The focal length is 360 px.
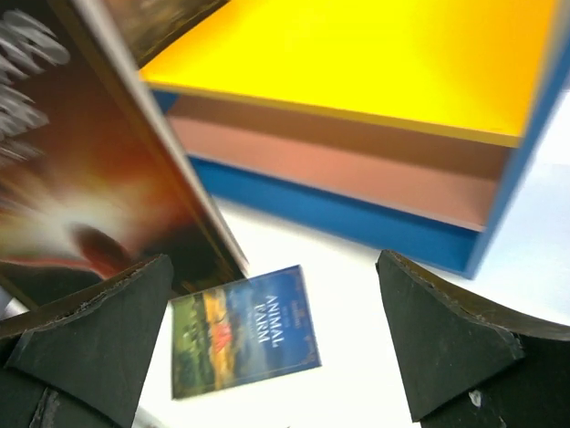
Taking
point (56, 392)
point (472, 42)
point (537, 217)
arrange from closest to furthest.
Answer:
point (56, 392) < point (472, 42) < point (537, 217)

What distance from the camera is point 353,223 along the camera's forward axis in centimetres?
53.7

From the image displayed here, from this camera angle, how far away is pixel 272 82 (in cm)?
34.3

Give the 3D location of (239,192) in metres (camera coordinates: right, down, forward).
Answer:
(-0.079, -0.038, 0.628)

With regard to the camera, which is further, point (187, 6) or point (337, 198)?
point (337, 198)

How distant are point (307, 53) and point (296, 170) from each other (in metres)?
0.14

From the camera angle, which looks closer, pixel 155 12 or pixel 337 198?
pixel 155 12

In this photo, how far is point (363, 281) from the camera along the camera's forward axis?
0.50 meters

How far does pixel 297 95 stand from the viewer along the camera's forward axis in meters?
0.32

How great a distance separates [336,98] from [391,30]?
0.307 ft

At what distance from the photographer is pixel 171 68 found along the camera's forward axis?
405 millimetres

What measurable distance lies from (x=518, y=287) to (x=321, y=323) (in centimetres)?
24.9

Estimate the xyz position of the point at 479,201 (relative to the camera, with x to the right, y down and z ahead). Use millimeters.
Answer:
(196, -13, 360)

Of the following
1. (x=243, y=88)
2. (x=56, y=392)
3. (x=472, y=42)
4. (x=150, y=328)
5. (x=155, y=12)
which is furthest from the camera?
(x=155, y=12)

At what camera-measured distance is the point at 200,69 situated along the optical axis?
1.273 feet

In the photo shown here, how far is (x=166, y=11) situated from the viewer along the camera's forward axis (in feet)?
1.33

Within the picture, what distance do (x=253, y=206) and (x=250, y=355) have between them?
237 millimetres

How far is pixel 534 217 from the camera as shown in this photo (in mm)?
475

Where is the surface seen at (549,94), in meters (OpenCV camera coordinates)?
(0.156, -0.071, 0.210)

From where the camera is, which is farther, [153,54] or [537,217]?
[537,217]

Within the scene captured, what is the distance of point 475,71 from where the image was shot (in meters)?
0.28

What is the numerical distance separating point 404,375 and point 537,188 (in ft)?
1.62

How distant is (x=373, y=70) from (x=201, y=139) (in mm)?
291
